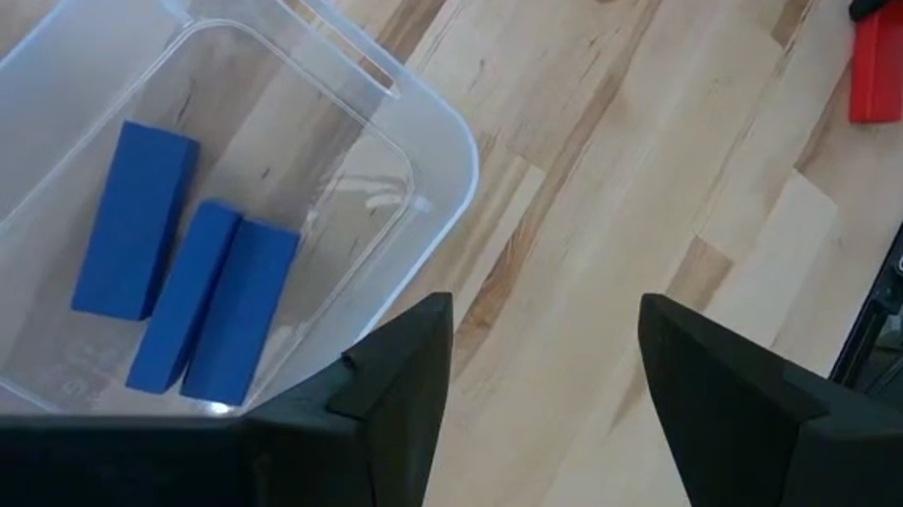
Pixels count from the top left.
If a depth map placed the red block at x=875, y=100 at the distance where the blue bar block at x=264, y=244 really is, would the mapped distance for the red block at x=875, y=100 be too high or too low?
too low

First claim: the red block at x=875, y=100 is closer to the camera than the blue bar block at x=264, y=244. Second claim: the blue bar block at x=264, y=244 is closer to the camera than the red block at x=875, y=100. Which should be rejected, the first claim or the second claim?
the first claim

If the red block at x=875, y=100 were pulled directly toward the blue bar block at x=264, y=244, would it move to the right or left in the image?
left

